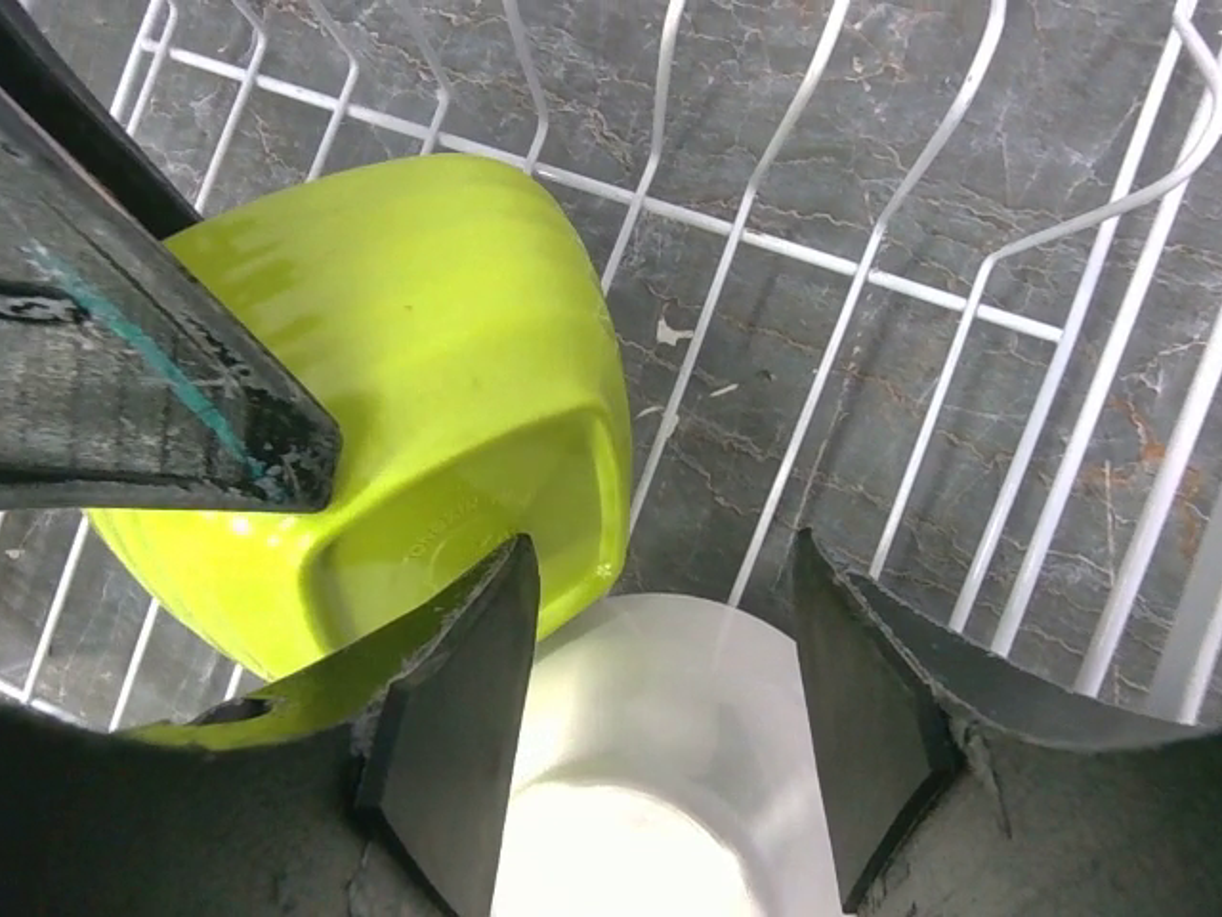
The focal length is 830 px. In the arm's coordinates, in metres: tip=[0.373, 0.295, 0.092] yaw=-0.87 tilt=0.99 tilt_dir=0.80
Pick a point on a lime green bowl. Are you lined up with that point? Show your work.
Lime green bowl: at (403, 276)
Going straight down, the gripper lands at: (710, 548)
Gap right in the image ≈ -0.036 m
Gap up in the image ≈ 0.043 m
Image right, in the arm's axes = (cos(yaw), sin(yaw)) = (cos(-0.87), sin(-0.87)) = (0.645, -0.764)
Image up, in the arm's axes = (-sin(yaw), cos(yaw)) = (0.764, 0.645)
Move = gap right × image right + gap up × image up = -0.036 × (0.645, -0.764) + 0.043 × (0.764, 0.645) = (0.010, 0.055) m
Goal = tip + move = (0.373, 0.295) + (0.010, 0.055) = (0.383, 0.350) m
Length of the move = √(0.010² + 0.055²) = 0.056 m
Lined up (within 0.02 m)? 0.056 ≥ 0.02, so no
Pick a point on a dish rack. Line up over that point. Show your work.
Dish rack: at (1173, 134)
Going straight down, the gripper lands at: (710, 548)
Gap right in the image ≈ 0.123 m
Gap up in the image ≈ 0.109 m
Image right, in the arm's axes = (cos(yaw), sin(yaw)) = (cos(-0.87), sin(-0.87)) = (0.645, -0.764)
Image up, in the arm's axes = (-sin(yaw), cos(yaw)) = (0.764, 0.645)
Move = gap right × image right + gap up × image up = 0.123 × (0.645, -0.764) + 0.109 × (0.764, 0.645) = (0.163, -0.024) m
Goal = tip + move = (0.373, 0.295) + (0.163, -0.024) = (0.536, 0.271) m
Length of the move = √(0.163² + (-0.024)²) = 0.165 m
Lined up before the move (within 0.02 m)? 0.165 ≥ 0.02, so no
